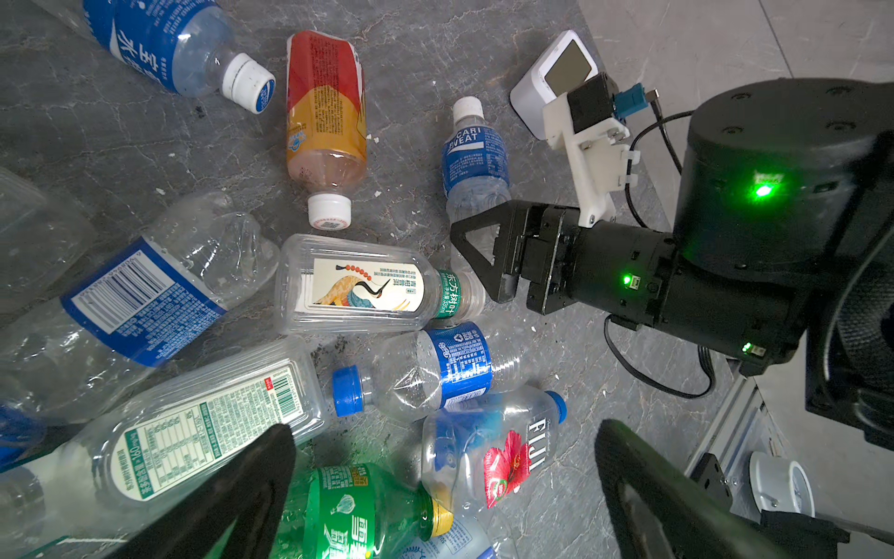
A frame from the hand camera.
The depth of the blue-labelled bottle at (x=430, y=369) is 22.1 centimeters.
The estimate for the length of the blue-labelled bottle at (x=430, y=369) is 14.4 centimeters.
